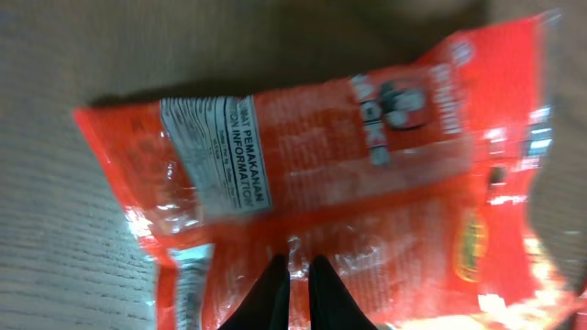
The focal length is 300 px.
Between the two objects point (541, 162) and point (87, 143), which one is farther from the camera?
point (541, 162)

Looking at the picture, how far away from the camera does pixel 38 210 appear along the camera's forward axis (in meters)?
0.113

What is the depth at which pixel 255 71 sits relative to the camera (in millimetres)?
117

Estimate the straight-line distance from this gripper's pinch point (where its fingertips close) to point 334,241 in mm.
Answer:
24

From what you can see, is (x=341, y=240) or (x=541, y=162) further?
(x=541, y=162)

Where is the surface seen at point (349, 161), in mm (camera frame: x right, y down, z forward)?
(20, -1, 112)

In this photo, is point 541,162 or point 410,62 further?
point 541,162

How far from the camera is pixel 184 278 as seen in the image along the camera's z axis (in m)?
0.114

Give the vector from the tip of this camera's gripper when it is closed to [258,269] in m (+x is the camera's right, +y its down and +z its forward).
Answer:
(-0.013, 0.004, 0.014)

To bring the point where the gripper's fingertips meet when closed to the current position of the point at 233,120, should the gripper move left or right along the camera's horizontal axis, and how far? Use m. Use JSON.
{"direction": "left", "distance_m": 0.021}

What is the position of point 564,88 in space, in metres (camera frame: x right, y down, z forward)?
(0.130, -0.038, 0.143)

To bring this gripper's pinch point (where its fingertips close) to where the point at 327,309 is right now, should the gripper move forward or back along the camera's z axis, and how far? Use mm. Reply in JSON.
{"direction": "back", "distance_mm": 34}

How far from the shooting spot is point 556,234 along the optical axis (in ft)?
0.525

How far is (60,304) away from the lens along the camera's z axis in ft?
0.398

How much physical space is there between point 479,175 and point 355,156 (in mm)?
55

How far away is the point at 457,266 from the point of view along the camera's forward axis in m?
0.122

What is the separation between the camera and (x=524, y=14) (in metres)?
0.132

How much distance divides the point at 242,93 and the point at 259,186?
38mm

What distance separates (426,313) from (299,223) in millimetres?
66

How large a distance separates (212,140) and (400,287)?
0.092m

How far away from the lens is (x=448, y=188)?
119 mm

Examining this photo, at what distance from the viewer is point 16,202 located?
4.36 inches

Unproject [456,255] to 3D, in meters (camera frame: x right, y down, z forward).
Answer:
(0.066, 0.037, 0.122)

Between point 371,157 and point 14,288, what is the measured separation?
0.489ft

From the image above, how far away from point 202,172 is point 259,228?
29mm
